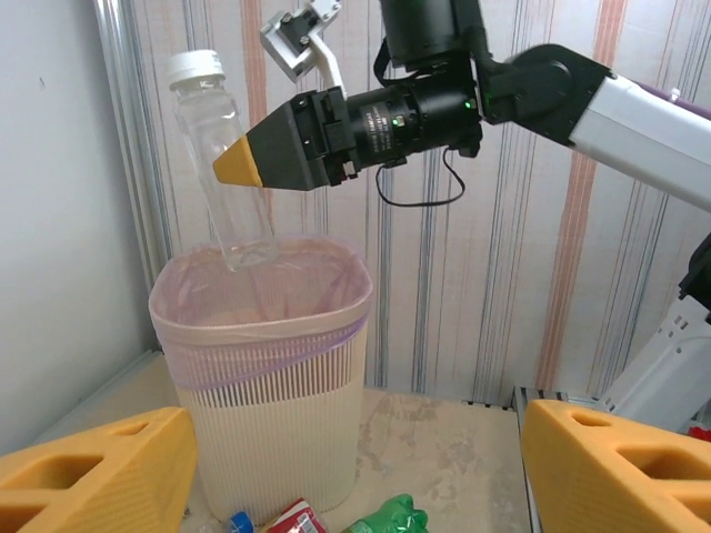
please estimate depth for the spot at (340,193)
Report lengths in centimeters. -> 75.4 cm
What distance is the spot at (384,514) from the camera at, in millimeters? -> 490 mm
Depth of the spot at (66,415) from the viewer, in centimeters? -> 73.9 cm
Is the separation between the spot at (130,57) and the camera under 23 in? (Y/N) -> N
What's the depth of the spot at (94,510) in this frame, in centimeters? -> 6.0 cm
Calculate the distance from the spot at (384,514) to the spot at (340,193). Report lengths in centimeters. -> 48.9 cm
